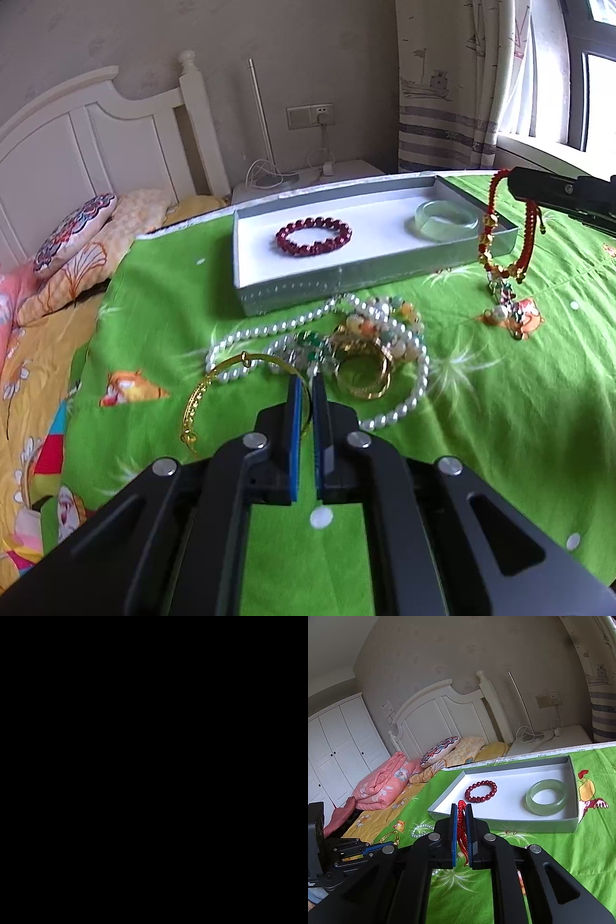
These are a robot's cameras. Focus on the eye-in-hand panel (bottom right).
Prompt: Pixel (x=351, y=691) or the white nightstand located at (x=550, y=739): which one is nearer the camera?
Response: the white nightstand located at (x=550, y=739)

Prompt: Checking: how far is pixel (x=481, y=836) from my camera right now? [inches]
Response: 3.0 inches

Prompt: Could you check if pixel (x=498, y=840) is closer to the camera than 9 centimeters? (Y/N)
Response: Y

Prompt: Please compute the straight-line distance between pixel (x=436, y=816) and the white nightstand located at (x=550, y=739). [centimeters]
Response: 76.7 centimeters

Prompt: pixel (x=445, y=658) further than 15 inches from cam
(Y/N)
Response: Y

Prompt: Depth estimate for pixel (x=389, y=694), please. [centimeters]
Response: 150.2 centimeters

